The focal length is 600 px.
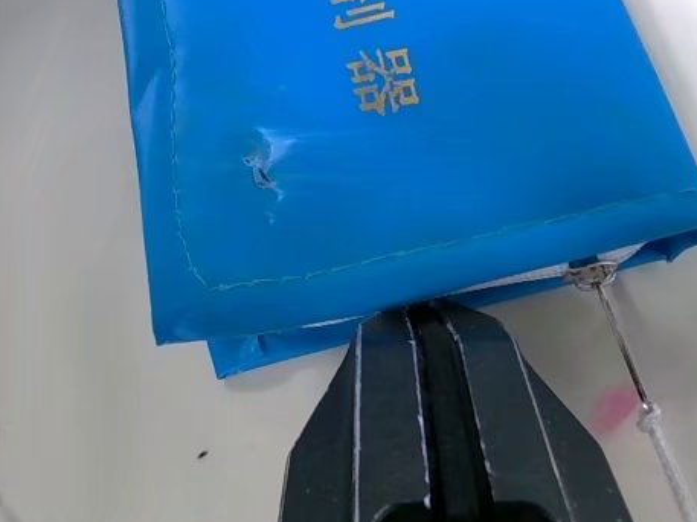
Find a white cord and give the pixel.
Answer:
[592,275]

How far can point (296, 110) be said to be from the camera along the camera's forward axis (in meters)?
0.096

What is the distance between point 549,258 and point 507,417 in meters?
0.029

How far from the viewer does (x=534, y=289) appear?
3.95 inches

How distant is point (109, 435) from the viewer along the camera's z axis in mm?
107

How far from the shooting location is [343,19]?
10.1cm

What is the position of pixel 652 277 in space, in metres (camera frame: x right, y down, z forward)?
(0.052, 0.003, 0.102)

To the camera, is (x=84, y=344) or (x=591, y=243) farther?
(x=84, y=344)

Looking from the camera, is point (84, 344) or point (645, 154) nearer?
point (645, 154)

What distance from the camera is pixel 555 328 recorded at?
100 millimetres

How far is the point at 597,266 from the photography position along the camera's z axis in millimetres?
92

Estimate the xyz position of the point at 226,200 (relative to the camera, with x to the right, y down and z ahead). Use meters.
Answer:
(-0.018, -0.009, 0.091)

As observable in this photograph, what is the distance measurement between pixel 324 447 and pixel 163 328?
0.110 feet

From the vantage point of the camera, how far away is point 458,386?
0.243 feet

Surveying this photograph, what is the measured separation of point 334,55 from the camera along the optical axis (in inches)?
3.88

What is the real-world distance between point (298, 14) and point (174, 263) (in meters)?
0.047
